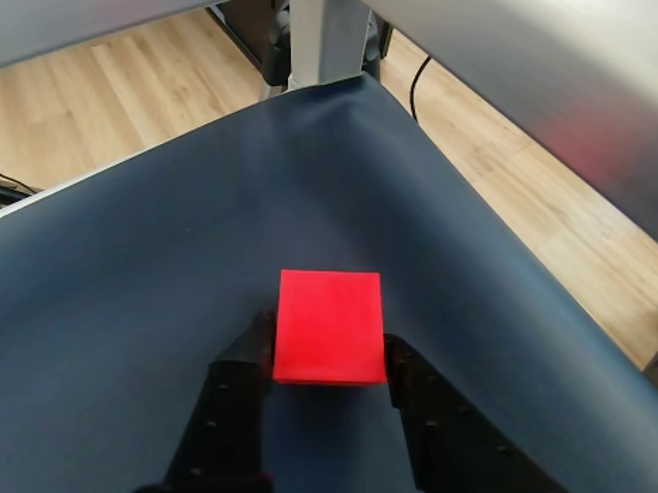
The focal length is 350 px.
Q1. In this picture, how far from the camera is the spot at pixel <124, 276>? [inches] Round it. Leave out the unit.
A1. 6

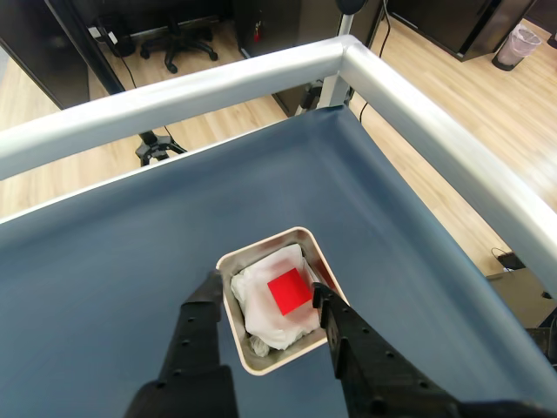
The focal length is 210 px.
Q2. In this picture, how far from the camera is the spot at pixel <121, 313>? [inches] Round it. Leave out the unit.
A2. 7

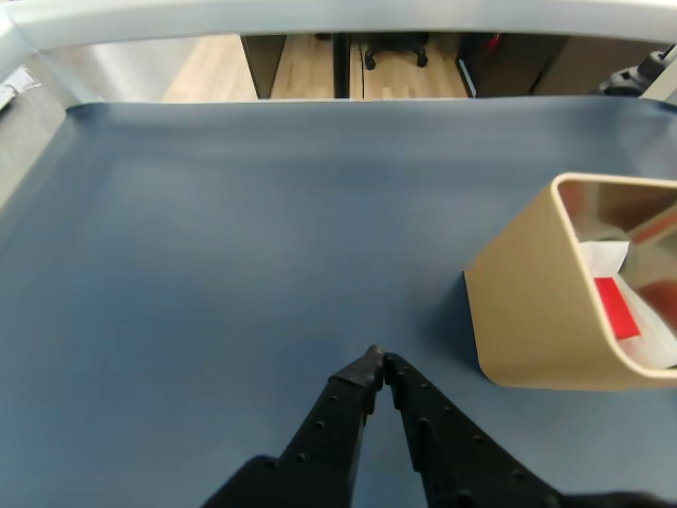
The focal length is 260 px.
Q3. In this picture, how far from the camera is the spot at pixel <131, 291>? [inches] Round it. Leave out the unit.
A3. 10

